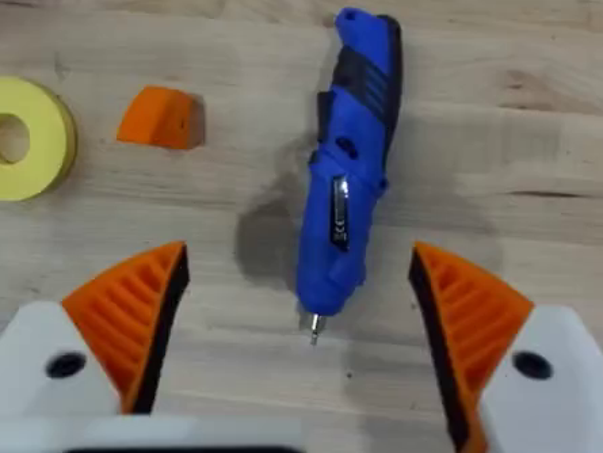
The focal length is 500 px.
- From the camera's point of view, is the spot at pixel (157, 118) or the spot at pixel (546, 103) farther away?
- the spot at pixel (546, 103)
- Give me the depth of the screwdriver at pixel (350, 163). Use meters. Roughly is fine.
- around 0.33m
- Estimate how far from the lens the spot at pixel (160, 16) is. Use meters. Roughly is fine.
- around 0.35m
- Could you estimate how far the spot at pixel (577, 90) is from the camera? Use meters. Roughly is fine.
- around 0.36m
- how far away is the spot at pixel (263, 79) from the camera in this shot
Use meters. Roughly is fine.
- around 0.36m
